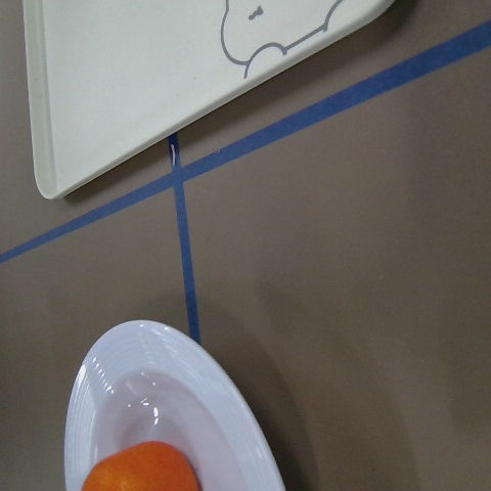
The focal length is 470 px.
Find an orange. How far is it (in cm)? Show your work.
Pixel: (149, 465)
Endpoints: (95, 465), (190, 465)
Size in the image = 190 - 95 = 95 px
Real size: about 5.6 cm
Depth = focal length * real size / size in the image = 470 * 5.6 / 95 = 27.7 cm
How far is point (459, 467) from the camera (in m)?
0.190
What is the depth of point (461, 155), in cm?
19.0
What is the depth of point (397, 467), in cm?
20.8
